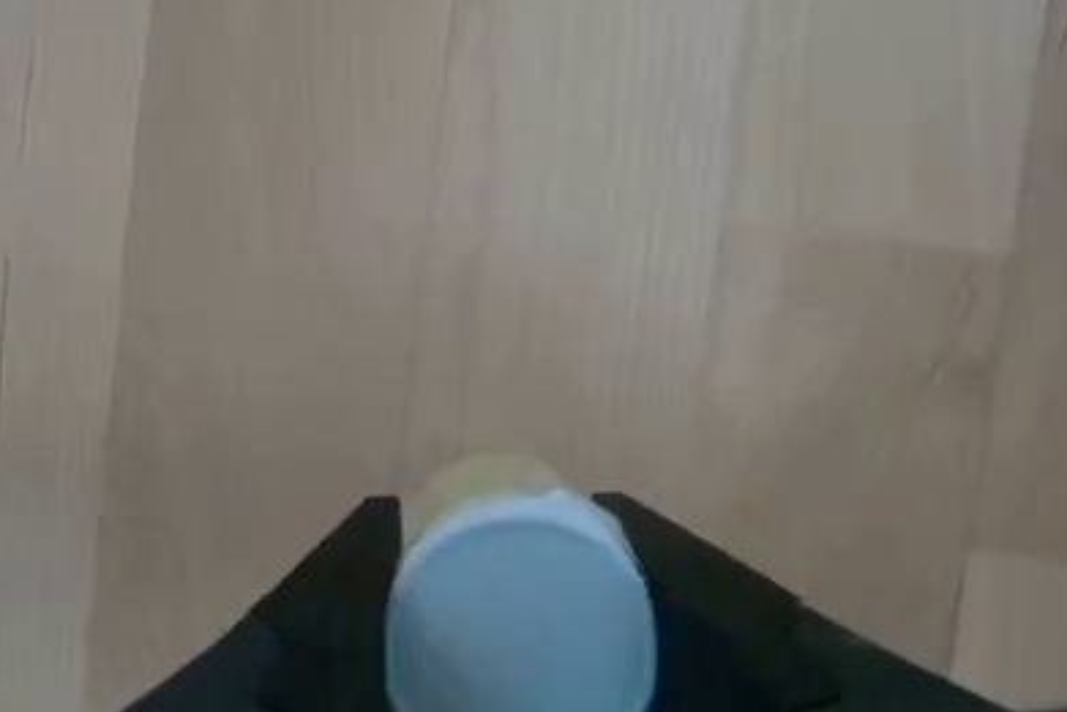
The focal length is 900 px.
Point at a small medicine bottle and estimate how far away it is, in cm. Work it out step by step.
Location: (519, 647)
Opposite edges: (386, 621), (653, 621)
Size in the image = 653 - 386 = 267 px
Physical size ~ 2.4 cm
Distance = focal length * physical size / size in the image = 900 * 2.4 / 267 = 8.1 cm
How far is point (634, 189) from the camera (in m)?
0.142
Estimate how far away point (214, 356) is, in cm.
14.3
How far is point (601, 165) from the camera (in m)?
0.142
